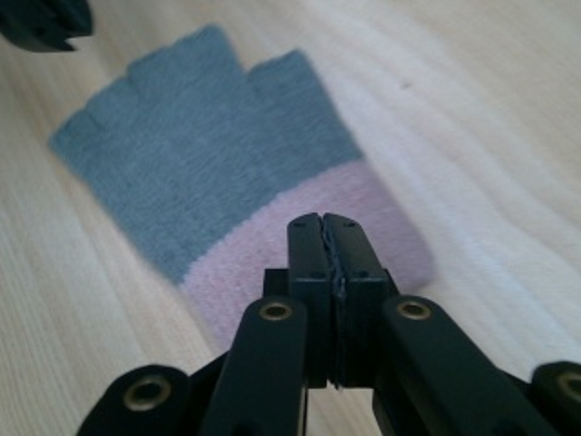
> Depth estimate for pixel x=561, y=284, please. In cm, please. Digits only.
14.4
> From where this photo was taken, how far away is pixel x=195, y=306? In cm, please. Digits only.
15.3
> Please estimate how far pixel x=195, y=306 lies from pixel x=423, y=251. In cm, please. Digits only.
9.1
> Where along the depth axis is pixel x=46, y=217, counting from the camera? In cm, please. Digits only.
17.0
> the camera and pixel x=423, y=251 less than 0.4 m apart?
Yes.
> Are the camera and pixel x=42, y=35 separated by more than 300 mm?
No.
